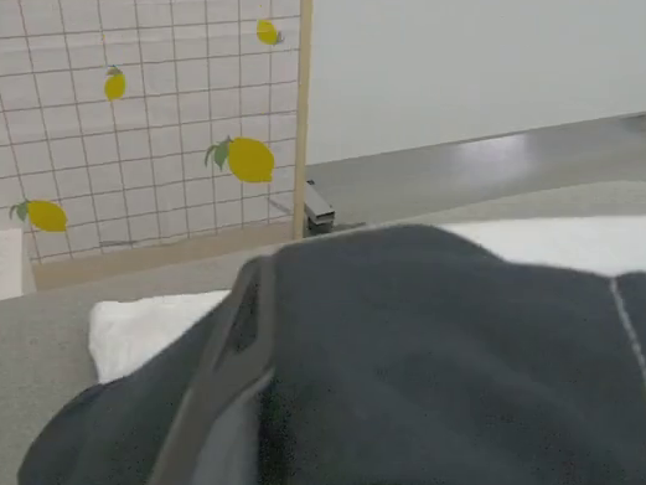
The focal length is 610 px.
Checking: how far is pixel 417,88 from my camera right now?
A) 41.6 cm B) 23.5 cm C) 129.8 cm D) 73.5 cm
C)

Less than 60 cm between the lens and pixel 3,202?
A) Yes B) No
B)

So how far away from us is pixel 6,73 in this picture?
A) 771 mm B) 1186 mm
A)

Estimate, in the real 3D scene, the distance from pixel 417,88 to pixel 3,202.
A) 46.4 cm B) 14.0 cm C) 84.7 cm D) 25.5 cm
C)

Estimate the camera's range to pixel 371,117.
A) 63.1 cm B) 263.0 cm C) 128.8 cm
C)

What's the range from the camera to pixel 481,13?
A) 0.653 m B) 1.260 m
B)

